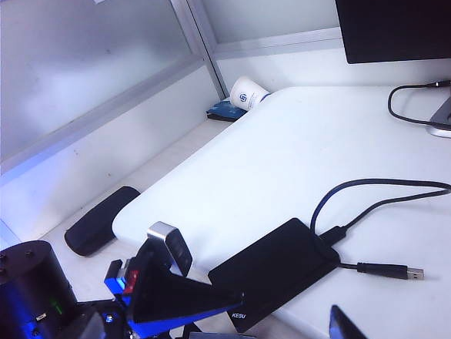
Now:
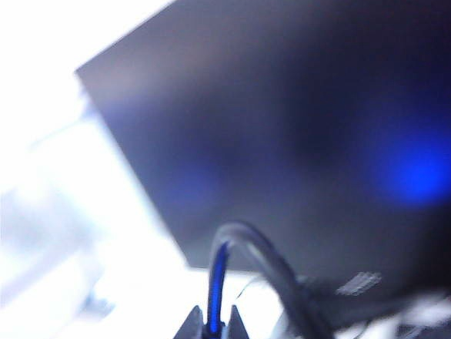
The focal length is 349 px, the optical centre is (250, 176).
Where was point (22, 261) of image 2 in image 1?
[164, 56]
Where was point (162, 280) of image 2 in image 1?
[296, 86]
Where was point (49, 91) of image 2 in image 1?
out of view
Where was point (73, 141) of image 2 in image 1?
out of view
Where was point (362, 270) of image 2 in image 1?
out of view
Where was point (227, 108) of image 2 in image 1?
out of view
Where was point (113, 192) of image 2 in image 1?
out of view
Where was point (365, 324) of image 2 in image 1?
out of view
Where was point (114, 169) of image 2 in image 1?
out of view
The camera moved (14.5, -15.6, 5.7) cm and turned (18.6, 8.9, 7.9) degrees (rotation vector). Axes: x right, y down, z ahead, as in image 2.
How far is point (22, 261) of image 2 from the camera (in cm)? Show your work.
In image 1: (164, 56)
Lens distortion: small
With the camera's turn undone = (164, 56) rotated by (-18.6, -8.9, -7.9) degrees = (101, 187)
Shift in x = 101 - 22 = 79 px
Pixels from centre = 101 - 250 = -149 px
Depth = (focal length · move right - pixels from centre · move ahead) / shift = (349 · 14.5 - (-149) · 5.7) / 79 = (5060.5 - (-849.3)) / 79 = 5909.8 / 79 = 74.8 cm
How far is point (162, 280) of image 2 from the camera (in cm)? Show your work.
In image 1: (296, 86)
Lens distortion: small
With the camera's turn undone = (296, 86) rotated by (-18.6, -8.9, -7.9) degrees = (236, 200)
Shift in y = 200 - 280 = -80 px
Pixels from centre = 200 - 176 = 24 px
Depth = (focal length · move down - pixels from centre · move ahead) / shift = (349 · (-15.6) - 24 · 5.7) / (-80) = (-5444.4 - 136.8) / (-80) = -5581.2 / (-80) = 69.8 cm
